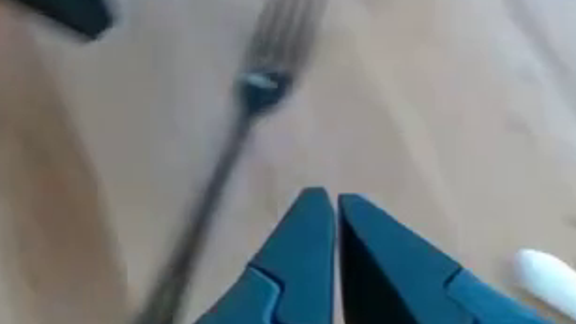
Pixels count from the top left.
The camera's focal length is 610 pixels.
Prompt: What's the range from the camera to the spot at pixel [428, 162] (m)?
Response: 0.270 m.

Prompt: Checking: how far is the spot at pixel [563, 128] from the spot at pixel [428, 162] (m)?
Response: 0.069 m.

Prompt: How far away from the viewer does the spot at pixel [0, 175] sit (m)?
Response: 0.247 m.

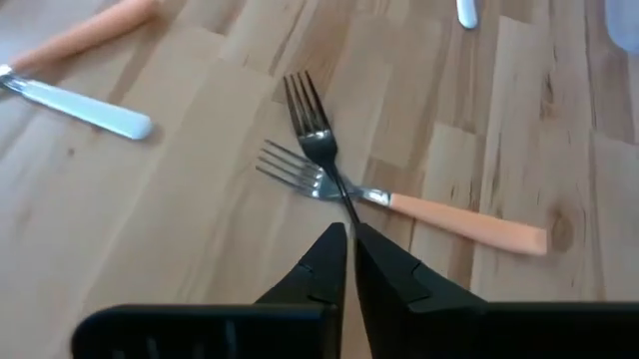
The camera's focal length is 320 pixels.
Prompt: What's the range from the camera to the spot at pixel [364, 23] (m)?
Response: 0.285 m.

Prompt: Checking: how far is the spot at pixel [389, 300] from the spot at pixel [108, 271] (m)?
Response: 0.189 m.

Prompt: How far away from the viewer does the spot at pixel [480, 248] sit (m)?
Response: 0.226 m.

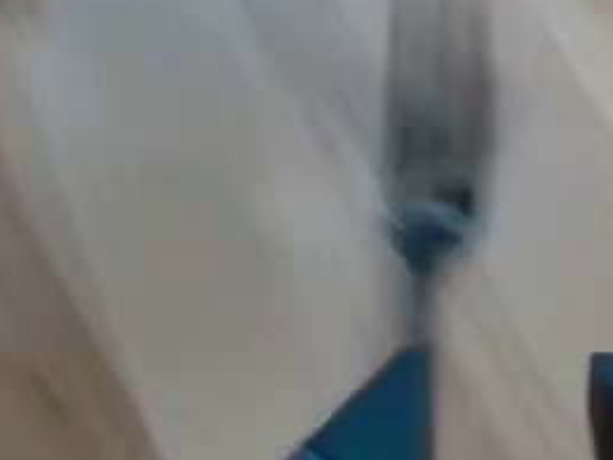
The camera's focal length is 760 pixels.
Prompt: What's the range from the camera to the spot at pixel [452, 31] (m)?
Response: 0.192 m.

Prompt: Checking: how far is the spot at pixel [139, 97] from the spot at pixel [280, 221] (m)?
Response: 0.052 m.

Prompt: How far away from the viewer does the spot at pixel [247, 158] sit (m)?
Response: 0.194 m.

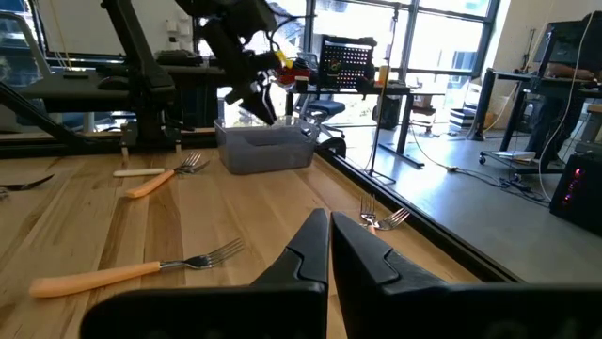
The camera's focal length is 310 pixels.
Prompt: What's the range from the camera to the spot at pixel [355, 195] (m)?
Response: 0.550 m.

Prompt: Checking: how far is the spot at pixel [490, 262] from the spot at pixel [467, 235] (m)?
Response: 1.912 m.

Prompt: How far away from the viewer does the spot at pixel [419, 194] sit (m)?
Response: 2.603 m.

